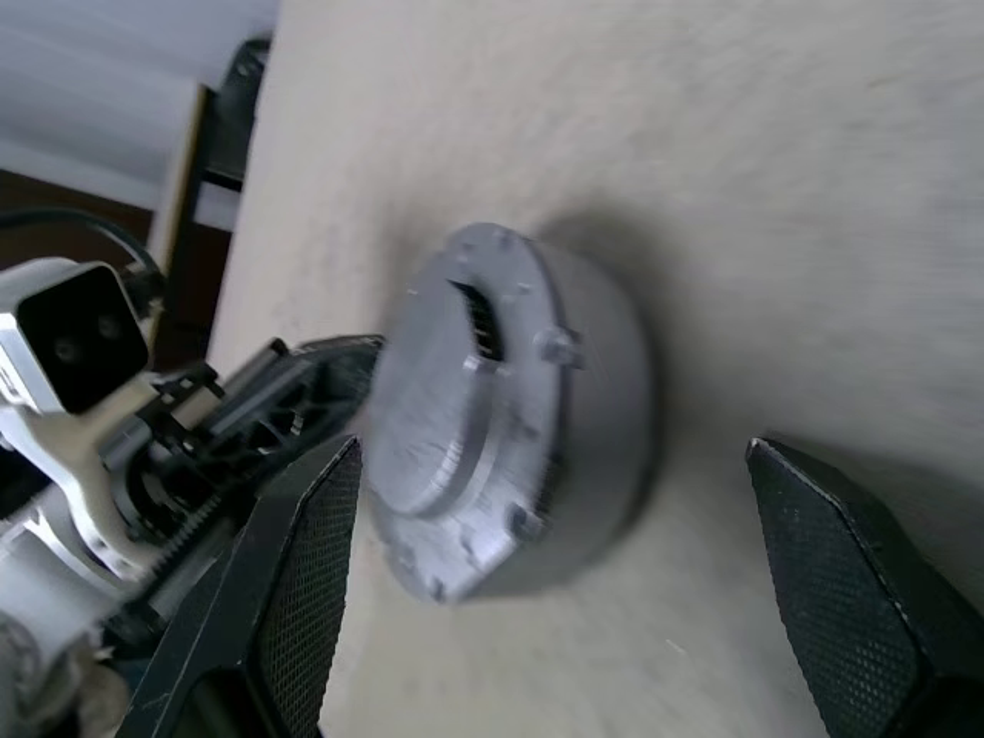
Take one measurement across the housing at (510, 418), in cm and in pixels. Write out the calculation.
Physical size ≈ 6.9 cm
Edge pixels: (461, 599), (557, 251)
Size in pixels = √((557 - 461)² + (599 - 251)²) = 361 px
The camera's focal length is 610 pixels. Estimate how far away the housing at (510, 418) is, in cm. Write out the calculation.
Distance = focal length × physical size / size in pixels = 610 × 6.9 / 361 = 11.7 cm
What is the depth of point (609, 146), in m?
0.144
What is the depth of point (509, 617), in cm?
14.8
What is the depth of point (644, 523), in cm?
11.7
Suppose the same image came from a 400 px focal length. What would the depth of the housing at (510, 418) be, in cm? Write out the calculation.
Distance = focal length × physical size / size in pixels = 400 × 6.9 / 361 = 7.6 cm
